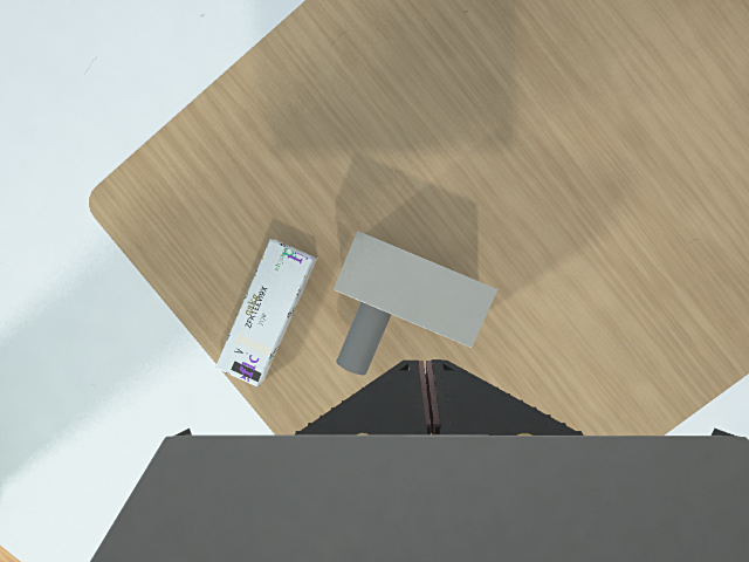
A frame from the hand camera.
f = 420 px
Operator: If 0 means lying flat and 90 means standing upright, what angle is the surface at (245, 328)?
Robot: 0 degrees.
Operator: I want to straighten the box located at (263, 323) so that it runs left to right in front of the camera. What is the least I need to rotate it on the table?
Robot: 66 degrees.
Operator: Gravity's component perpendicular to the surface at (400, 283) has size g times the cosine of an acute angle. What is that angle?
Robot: 0 degrees.
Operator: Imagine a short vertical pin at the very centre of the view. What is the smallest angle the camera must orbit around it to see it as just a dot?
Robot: 4 degrees.
